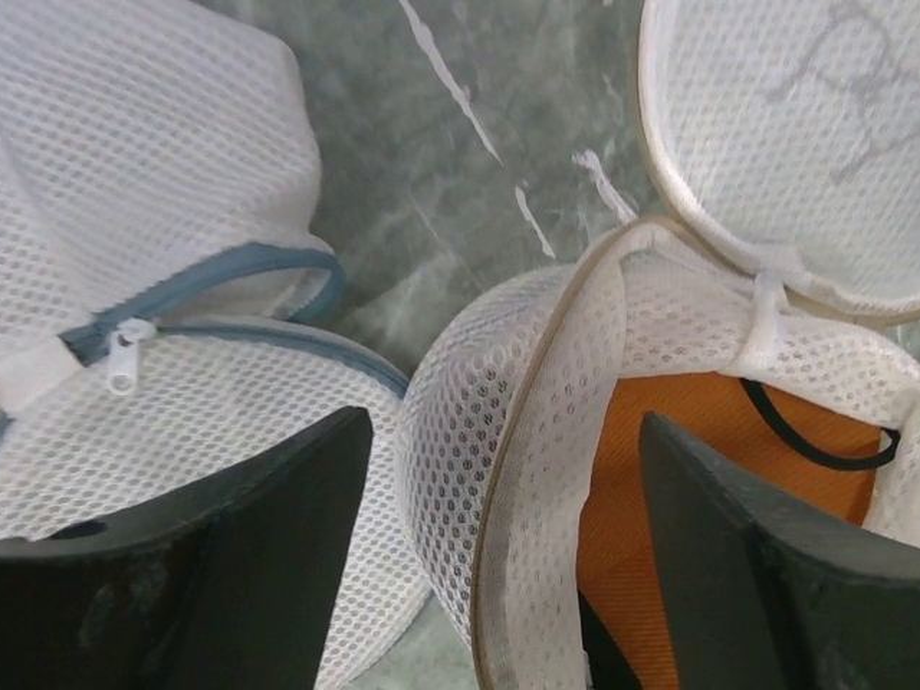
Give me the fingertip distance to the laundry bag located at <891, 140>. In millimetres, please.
Roughly 161 mm.
